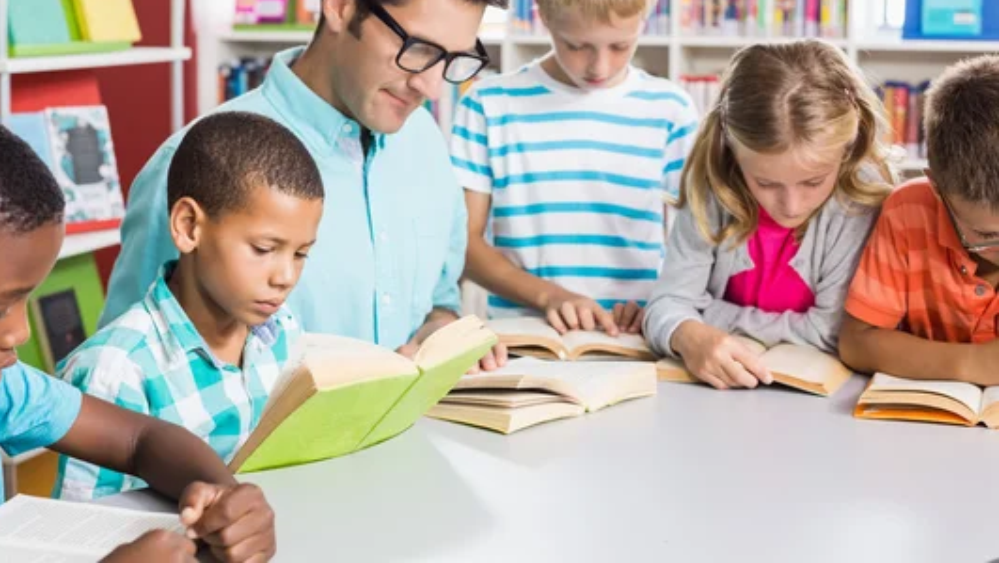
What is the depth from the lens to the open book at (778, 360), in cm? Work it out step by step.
Opposite edges: (656, 361), (849, 379)
Physical size across the view ≈ 25.6 cm
Size in pixels = √((849 − 656)² + (379 − 361)²) = 194 px
Focal length ≈ 1410 px
Distance = focal length × physical size / size in pixels = 1410 × 25.6 / 194 = 186.1 cm
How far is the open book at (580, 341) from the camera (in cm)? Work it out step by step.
Opposite edges: (487, 325), (652, 353)
Physical size across the view ≈ 23.9 cm
Size in pixels = √((652 − 487)² + (353 − 325)²) = 167 px
Distance = focal length × physical size / size in pixels = 1410 × 23.9 / 167 = 201.8 cm
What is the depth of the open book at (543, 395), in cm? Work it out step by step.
Opposite edges: (429, 417), (646, 362)
Physical size across the view ≈ 26.7 cm
Size in pixels = √((646 − 429)² + (417 − 362)²) = 224 px
Distance = focal length × physical size / size in pixels = 1410 × 26.7 / 224 = 168.1 cm
